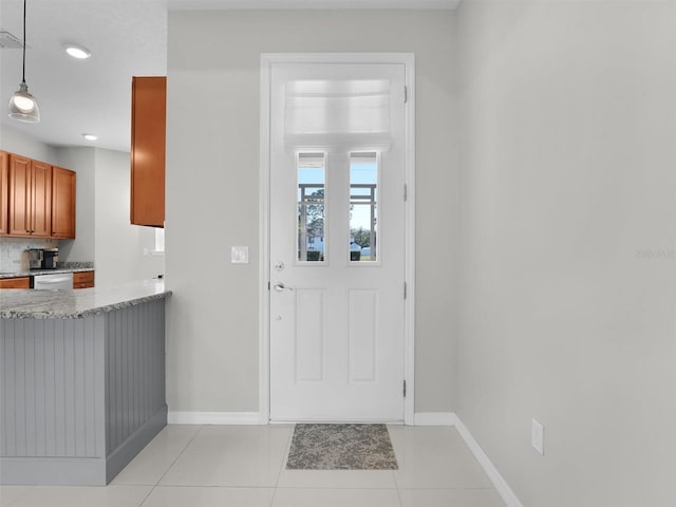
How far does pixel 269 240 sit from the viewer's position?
2693 mm

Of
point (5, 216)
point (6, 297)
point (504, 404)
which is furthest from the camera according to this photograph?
point (5, 216)

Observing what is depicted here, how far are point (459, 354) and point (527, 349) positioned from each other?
3.07ft

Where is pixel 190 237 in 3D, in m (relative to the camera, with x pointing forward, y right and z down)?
(2.69, -0.99, -0.11)

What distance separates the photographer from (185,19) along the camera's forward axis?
2.68 m

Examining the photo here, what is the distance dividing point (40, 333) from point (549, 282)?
2350 millimetres

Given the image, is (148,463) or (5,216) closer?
(148,463)

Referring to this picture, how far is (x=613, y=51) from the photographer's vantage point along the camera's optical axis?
45.8 inches

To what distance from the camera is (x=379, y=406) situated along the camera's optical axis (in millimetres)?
2676

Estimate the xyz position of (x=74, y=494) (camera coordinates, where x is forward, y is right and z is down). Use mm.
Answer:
(1887, -1246, 1141)

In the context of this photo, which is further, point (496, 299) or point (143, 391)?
point (143, 391)

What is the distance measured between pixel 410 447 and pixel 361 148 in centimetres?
190

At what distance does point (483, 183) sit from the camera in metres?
2.18

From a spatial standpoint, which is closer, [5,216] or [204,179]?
[204,179]

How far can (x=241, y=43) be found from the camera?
2.68 m

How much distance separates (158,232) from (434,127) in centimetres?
520

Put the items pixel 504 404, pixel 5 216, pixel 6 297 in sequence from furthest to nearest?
pixel 5 216 > pixel 6 297 > pixel 504 404

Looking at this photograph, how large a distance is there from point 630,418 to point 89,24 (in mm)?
3758

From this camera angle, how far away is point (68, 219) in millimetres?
5773

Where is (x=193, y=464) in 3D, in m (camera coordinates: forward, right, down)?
(2.16, -0.78, 1.14)

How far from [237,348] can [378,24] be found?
7.76ft

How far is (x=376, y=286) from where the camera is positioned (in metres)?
2.70

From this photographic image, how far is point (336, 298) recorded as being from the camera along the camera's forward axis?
271cm
